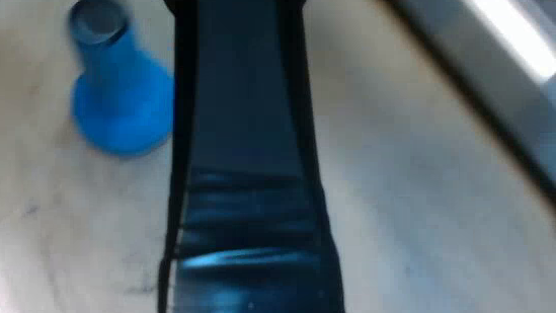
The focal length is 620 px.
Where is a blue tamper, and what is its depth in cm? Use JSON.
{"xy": [123, 102], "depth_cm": 26.9}
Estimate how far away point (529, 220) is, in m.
0.290
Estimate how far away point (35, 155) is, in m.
0.303
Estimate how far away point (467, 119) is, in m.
0.306
